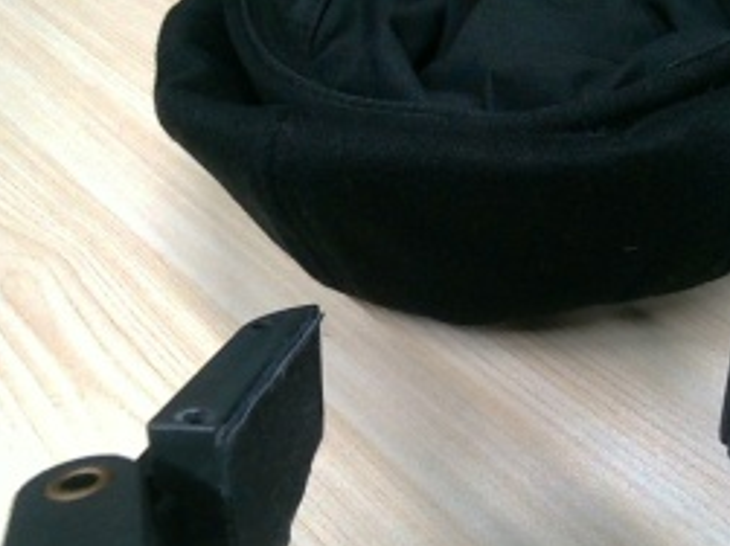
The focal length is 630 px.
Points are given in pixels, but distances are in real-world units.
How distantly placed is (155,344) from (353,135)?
0.303ft

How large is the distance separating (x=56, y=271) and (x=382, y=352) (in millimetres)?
108

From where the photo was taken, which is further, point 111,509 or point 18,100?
point 18,100

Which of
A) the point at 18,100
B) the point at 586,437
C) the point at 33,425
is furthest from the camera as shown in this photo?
the point at 18,100

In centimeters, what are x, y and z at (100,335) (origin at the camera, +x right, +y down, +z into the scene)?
(-7.2, 1.8, 18.8)

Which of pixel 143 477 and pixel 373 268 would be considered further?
pixel 373 268

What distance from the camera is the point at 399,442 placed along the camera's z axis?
0.147 meters

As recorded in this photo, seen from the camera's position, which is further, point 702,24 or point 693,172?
point 702,24

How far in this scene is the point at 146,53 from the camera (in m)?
0.270

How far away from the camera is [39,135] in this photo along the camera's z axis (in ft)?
0.825

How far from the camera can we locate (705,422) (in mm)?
132

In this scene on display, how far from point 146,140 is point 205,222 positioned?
5.0 cm

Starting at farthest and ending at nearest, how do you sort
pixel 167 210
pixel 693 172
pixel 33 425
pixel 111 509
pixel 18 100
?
pixel 18 100 > pixel 167 210 > pixel 33 425 > pixel 693 172 > pixel 111 509

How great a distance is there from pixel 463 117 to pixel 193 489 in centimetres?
8.5

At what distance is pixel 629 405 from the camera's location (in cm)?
13.9

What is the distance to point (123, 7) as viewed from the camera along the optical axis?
0.295 m

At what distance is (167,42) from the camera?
17.6 centimetres

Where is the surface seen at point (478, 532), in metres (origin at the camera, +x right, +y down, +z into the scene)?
(0.024, 0.056, 0.131)

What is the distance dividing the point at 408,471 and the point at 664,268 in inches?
2.86

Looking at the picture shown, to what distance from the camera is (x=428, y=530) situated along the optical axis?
5.28 inches

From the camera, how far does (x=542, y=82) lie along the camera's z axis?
0.474ft

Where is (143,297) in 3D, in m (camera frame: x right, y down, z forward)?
(-0.062, 0.007, 0.193)
